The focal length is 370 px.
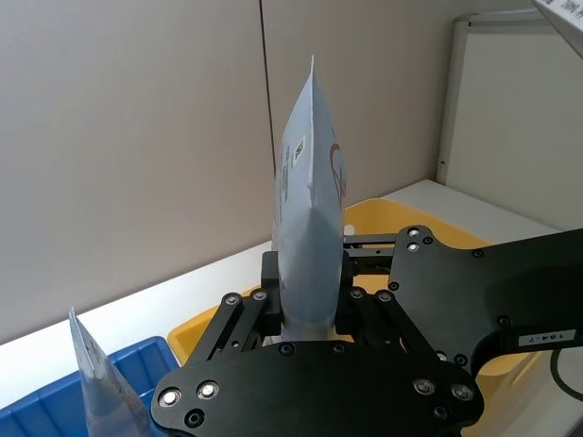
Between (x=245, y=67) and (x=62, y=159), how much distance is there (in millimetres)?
279

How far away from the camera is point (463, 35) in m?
0.75

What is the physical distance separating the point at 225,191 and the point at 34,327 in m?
0.34

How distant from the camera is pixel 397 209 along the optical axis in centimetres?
57.7

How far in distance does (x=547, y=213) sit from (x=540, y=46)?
0.31 meters

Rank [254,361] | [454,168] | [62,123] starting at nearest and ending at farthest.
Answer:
[254,361] < [62,123] < [454,168]

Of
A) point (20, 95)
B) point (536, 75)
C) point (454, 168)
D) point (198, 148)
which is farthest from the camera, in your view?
point (454, 168)

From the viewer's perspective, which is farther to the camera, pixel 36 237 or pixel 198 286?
pixel 198 286

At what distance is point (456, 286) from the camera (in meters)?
0.15

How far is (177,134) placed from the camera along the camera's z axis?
0.53 metres

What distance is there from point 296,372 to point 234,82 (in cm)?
51.5

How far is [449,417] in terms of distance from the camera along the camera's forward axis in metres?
0.10

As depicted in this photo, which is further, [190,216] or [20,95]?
[190,216]

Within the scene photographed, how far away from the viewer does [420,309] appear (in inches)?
5.75

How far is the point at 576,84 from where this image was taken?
62.3 centimetres

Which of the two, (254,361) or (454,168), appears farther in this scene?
(454,168)

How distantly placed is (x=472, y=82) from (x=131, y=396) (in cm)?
81.2

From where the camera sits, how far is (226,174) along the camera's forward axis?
611 mm

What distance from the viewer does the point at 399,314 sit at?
0.14 m

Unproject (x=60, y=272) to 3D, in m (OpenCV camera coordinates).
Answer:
(-0.321, 0.075, 0.511)

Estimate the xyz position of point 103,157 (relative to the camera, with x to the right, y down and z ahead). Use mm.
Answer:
(-245, -80, 483)

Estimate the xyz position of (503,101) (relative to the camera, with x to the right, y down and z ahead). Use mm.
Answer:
(419, -232, 730)

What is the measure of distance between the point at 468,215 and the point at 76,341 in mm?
752
